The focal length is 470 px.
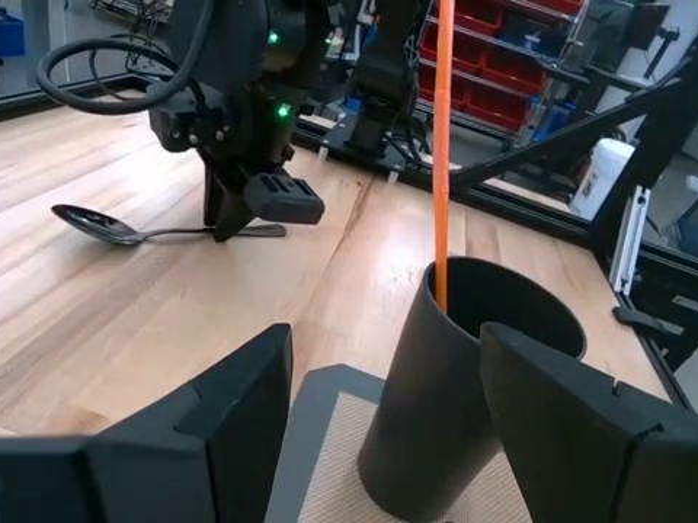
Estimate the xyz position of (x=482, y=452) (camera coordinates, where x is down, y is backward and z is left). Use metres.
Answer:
(0.092, -0.224, -0.064)

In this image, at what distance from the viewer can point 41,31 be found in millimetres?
2872

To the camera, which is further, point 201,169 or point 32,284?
point 201,169

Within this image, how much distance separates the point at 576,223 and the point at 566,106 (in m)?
4.641

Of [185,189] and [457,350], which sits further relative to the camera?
[185,189]

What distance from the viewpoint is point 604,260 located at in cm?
68.6

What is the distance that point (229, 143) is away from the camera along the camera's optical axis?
0.368 metres

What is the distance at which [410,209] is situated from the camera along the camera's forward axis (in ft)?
2.112

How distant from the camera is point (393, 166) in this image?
712 millimetres

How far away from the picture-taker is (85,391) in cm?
27.3

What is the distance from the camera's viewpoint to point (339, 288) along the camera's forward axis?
0.436 metres

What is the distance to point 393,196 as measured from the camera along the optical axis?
2.173 feet

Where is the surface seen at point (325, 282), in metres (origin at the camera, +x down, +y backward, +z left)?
(0.020, -0.439, 0.023)

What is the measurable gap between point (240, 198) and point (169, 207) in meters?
0.123

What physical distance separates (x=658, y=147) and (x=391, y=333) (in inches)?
19.54

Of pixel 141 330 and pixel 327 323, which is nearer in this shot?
pixel 141 330

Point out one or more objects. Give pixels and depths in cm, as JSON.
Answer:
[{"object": "spoon", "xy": [108, 227], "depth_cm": 40.0}, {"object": "cup", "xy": [460, 381], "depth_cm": 20.0}]

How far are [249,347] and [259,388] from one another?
13 mm
